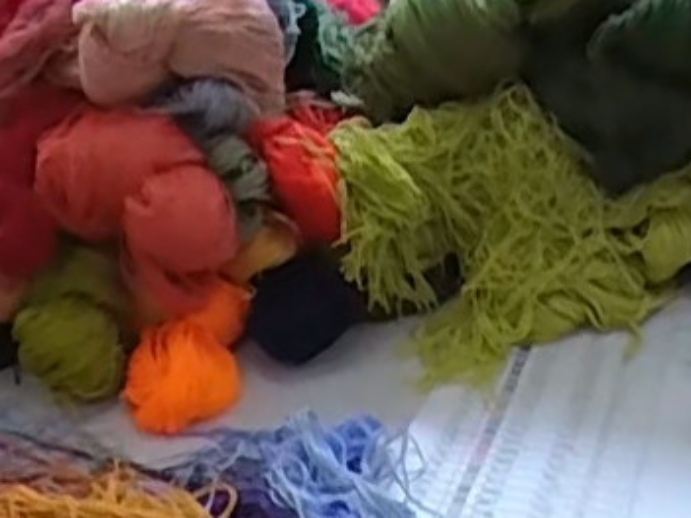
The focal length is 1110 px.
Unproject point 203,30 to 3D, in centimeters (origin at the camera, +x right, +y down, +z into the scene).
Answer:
(-8.5, -13.7, 66.9)

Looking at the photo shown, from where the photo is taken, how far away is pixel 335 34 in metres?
0.89

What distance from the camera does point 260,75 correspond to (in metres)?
0.67

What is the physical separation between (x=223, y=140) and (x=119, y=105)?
0.07 metres

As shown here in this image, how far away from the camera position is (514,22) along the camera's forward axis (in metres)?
0.70

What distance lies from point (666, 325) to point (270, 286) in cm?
24.3

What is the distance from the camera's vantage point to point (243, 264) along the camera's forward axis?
68.5 centimetres

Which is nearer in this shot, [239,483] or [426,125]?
[239,483]

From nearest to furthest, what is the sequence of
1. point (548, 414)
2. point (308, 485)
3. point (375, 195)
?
point (308, 485), point (548, 414), point (375, 195)

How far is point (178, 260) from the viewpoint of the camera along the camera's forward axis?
681mm

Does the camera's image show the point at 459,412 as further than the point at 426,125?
No

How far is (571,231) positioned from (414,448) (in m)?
0.18

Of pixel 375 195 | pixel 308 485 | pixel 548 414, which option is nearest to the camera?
pixel 308 485

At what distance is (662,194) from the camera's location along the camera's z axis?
0.68 meters

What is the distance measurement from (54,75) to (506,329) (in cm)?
32.0

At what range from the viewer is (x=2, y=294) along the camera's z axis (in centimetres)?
68.9

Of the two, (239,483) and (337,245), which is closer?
(239,483)

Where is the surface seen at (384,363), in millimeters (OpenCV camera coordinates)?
(25, 65, 694)

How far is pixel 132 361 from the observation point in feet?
2.17

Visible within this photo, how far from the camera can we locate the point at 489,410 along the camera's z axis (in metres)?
0.62

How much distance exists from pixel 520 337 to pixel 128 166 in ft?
0.86

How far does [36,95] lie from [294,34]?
17.8 centimetres

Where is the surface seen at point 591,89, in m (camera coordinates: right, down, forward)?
(0.145, -0.100, 0.662)
